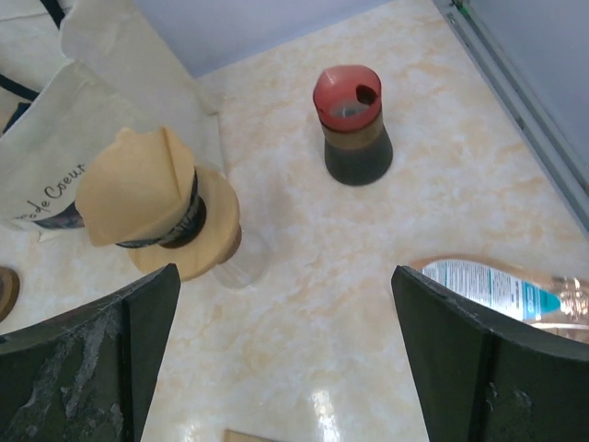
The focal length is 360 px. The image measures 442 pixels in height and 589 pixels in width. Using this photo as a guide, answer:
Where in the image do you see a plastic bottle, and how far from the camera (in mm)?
[502,287], 336 mm

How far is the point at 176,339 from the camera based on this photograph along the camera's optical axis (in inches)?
18.02

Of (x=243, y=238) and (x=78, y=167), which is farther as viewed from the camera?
(x=243, y=238)

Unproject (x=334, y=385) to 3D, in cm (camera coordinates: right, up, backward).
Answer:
(4.3, -17.5, -38.9)

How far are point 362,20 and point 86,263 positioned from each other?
23.07 inches

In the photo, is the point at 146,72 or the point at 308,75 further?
the point at 308,75

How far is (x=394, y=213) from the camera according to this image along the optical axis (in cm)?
44.8

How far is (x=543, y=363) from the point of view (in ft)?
0.204

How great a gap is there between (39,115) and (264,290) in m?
0.294

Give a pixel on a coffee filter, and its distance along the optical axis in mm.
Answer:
[136, 195], 293 mm

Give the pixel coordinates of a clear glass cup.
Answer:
(245,267)

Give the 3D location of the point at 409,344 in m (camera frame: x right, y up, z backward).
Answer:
(0.041, -0.044, -0.130)

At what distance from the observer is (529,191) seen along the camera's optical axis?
0.414 m

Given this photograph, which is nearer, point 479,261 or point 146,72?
point 479,261

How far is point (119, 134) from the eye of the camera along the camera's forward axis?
11.99 inches

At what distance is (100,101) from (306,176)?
26.2 centimetres

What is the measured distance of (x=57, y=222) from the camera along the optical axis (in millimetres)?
447

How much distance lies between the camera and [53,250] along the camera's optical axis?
22.44 inches

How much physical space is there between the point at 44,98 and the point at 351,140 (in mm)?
294

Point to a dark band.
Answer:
[180, 226]

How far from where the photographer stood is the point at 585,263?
371 mm
